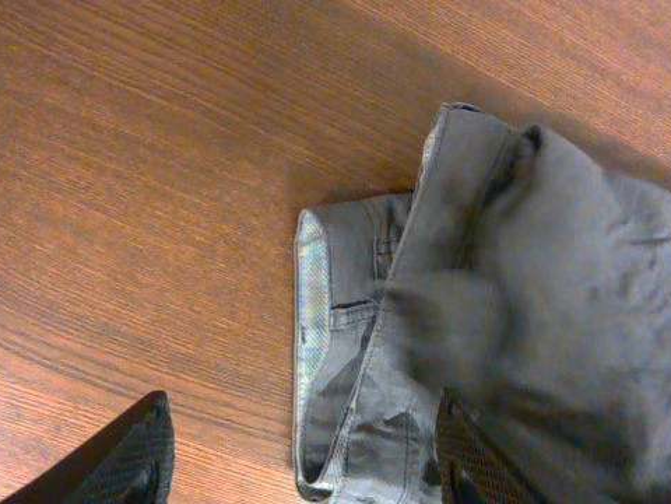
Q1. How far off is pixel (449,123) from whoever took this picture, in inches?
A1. 9.7 in from the camera.

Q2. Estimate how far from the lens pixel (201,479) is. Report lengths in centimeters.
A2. That's 25.8 cm.

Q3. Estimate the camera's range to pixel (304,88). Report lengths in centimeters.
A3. It's about 27.5 cm away.

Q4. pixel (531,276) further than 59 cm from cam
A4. No

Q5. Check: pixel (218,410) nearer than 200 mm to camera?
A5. No

